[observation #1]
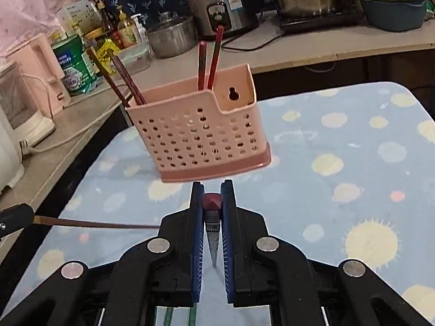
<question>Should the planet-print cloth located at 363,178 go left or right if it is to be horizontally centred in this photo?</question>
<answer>left</answer>
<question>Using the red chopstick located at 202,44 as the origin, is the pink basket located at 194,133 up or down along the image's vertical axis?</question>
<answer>down</answer>
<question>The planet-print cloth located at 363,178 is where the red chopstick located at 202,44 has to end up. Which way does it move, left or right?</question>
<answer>right</answer>
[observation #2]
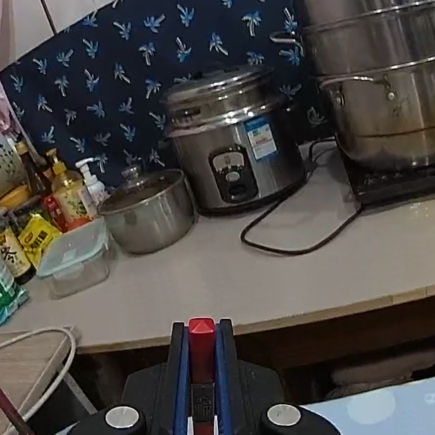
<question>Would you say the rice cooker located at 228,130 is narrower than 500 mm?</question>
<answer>yes</answer>
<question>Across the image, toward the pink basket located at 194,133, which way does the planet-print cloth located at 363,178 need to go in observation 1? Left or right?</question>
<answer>left</answer>
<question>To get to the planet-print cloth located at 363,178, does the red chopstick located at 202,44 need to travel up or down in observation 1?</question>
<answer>down</answer>
